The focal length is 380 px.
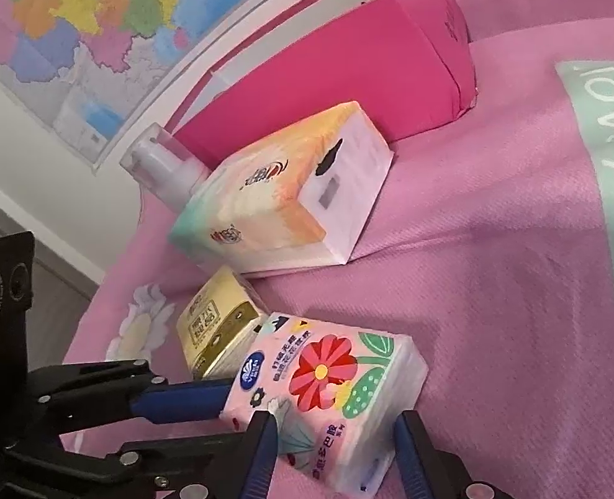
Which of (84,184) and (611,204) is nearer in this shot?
(611,204)

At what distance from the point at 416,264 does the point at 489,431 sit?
0.271ft

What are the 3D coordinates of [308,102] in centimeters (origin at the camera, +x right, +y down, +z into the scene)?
(-0.1, -9.6, 23.5)

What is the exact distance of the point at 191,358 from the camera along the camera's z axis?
19.0 cm

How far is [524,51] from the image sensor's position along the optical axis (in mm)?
221

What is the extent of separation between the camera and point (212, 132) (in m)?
0.280

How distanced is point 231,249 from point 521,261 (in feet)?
0.513

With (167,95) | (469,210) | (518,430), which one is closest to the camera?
(518,430)

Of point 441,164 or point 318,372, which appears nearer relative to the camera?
point 318,372

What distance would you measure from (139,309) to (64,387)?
22.1 centimetres

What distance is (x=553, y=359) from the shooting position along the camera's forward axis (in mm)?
98

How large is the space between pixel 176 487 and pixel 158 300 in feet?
0.856

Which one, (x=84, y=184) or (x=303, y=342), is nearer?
(x=303, y=342)

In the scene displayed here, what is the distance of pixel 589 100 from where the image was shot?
149 mm

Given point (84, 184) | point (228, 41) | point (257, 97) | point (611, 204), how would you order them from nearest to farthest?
1. point (611, 204)
2. point (257, 97)
3. point (228, 41)
4. point (84, 184)

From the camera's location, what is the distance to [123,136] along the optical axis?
67.7cm

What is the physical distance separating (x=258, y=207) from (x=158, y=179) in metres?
0.136

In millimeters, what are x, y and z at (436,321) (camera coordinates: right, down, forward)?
(49, 27, 137)

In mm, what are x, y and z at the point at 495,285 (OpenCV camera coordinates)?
(70, 11, 130)

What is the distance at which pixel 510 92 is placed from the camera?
202mm

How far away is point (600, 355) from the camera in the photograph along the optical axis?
0.087 meters

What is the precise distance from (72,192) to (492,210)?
1121 millimetres

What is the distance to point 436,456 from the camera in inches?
3.13
